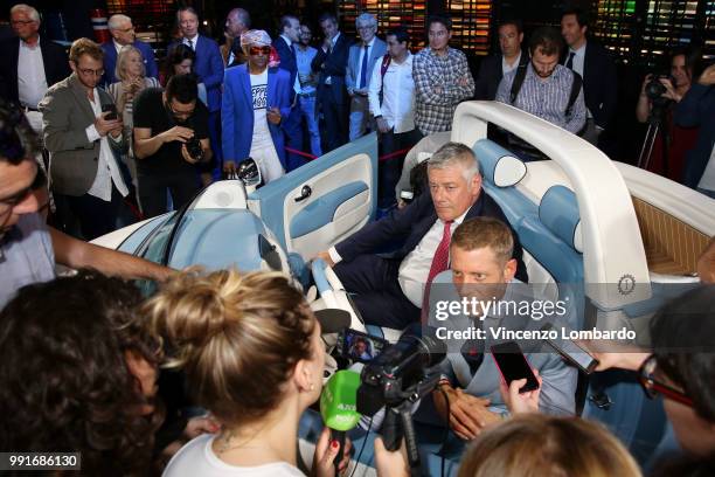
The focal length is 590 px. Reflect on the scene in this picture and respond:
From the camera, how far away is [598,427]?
1.01 m

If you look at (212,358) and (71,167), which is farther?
(71,167)

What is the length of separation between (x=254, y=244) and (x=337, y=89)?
461cm

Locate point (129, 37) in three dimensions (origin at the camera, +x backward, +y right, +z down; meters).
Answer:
(-5.10, -1.97, -1.73)

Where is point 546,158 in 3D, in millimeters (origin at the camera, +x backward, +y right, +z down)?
(-3807, 1217, -516)

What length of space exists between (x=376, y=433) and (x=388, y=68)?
13.0 feet

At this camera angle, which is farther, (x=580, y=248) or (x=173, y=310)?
(x=580, y=248)

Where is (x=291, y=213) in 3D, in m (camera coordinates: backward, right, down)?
(-2.87, -0.32, -0.12)

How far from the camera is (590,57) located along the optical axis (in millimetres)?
4836

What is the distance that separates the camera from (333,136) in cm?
673

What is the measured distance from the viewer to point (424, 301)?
2504 mm

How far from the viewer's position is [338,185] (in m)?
3.21

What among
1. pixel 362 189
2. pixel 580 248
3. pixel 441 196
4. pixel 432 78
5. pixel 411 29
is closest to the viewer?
pixel 580 248

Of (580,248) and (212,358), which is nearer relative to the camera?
(212,358)

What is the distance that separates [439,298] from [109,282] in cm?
138

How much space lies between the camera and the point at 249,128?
458 centimetres

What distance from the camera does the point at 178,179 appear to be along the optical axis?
152 inches

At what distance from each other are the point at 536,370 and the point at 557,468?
1030mm

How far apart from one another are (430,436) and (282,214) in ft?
4.04

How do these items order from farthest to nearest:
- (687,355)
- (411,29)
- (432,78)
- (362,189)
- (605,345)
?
(411,29) → (432,78) → (362,189) → (605,345) → (687,355)

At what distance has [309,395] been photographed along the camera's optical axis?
134cm

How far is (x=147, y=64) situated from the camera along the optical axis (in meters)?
5.20

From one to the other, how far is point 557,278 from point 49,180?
3.10 metres
